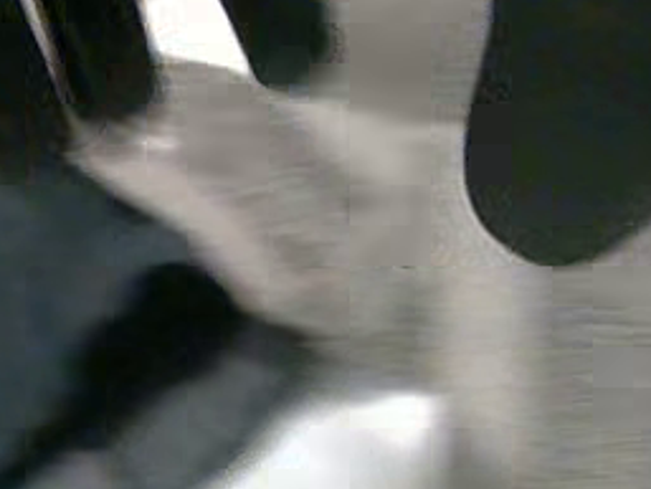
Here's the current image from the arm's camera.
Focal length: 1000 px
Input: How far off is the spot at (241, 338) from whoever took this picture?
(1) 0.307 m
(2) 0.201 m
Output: 1
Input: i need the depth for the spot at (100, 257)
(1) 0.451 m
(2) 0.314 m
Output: 2
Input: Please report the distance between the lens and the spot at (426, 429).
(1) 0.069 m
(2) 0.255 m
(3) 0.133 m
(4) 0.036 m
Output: 2
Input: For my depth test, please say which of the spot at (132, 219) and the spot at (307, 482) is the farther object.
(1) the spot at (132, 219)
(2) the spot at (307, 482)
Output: 1
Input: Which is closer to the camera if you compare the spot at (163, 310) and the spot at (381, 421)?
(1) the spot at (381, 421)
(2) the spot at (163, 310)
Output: 1
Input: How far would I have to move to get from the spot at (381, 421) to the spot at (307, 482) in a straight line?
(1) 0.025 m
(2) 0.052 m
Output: 1
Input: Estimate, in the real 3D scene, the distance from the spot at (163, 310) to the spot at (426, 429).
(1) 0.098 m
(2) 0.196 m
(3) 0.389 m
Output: 1
